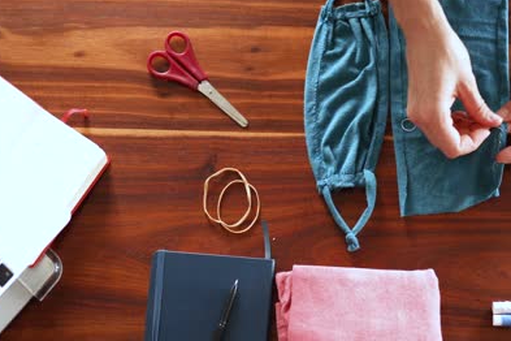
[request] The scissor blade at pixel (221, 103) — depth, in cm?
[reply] 85.3 centimeters.
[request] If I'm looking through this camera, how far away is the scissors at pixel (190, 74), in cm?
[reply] 85.8 centimeters.
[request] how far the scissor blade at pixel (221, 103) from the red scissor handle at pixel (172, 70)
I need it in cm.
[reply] 6.6 centimeters.
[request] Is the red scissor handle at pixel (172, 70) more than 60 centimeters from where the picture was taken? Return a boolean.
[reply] True
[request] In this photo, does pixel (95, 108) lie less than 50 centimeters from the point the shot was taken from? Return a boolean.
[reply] False
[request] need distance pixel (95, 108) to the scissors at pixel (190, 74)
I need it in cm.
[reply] 11.2 centimeters.
